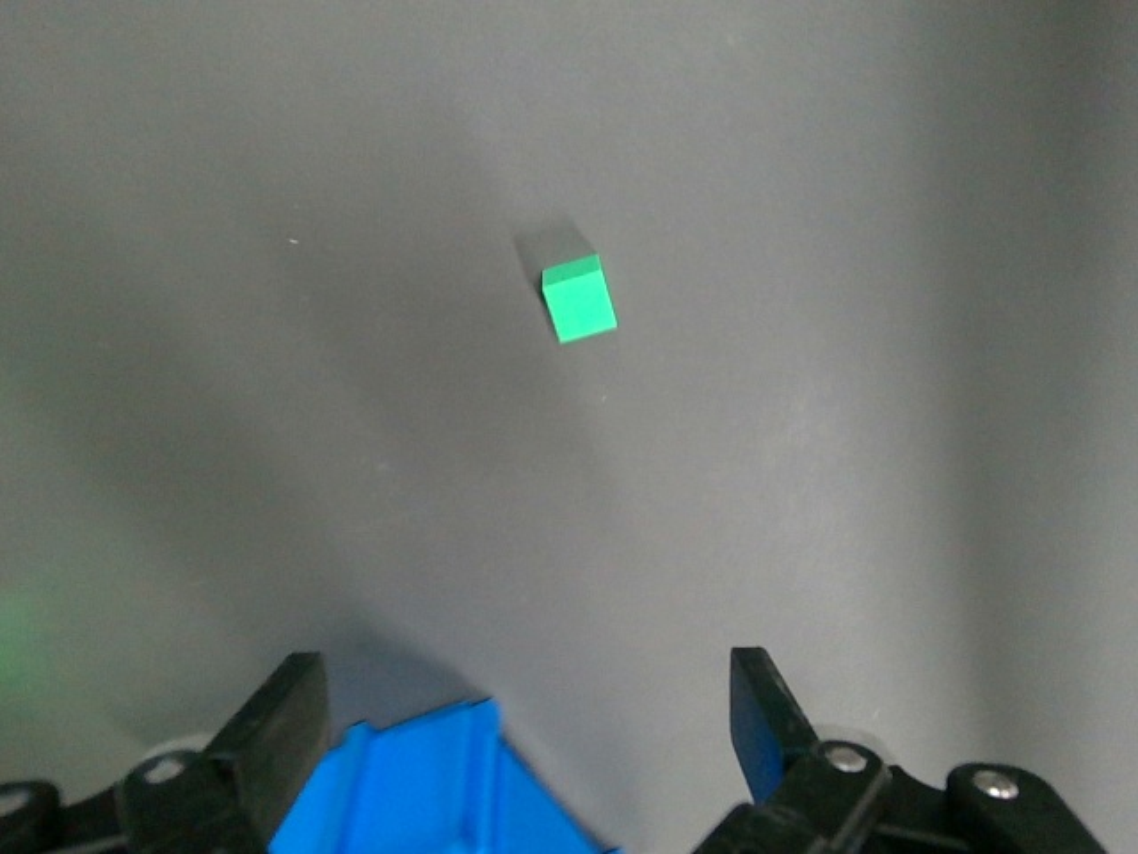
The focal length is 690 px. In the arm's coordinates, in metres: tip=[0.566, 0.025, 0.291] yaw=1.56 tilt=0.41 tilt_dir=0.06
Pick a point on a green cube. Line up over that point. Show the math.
Green cube: pixel (578, 299)
Going straight down, the gripper lands at: (538, 305)
Gap right in the picture ≈ 0.023 m
Gap up in the picture ≈ 0.013 m
Picture right, in the arm's axes = (cos(yaw), sin(yaw)) = (cos(1.56), sin(1.56)) = (0.011, 1.000)
Picture up, in the arm's axes = (-sin(yaw), cos(yaw)) = (-1.000, 0.011)
Move = gap right * picture right + gap up * picture up = 0.023 * (0.011, 1.000) + 0.013 * (-1.000, 0.011) = (-0.013, 0.023) m
Goal = tip + move = (0.566, 0.025) + (-0.013, 0.023) = (0.553, 0.048) m
Length of the move = sqrt((-0.013)^2 + 0.023^2) = 0.026 m
Lined up already (within 0.02 m)? 0.026 >= 0.02, so no
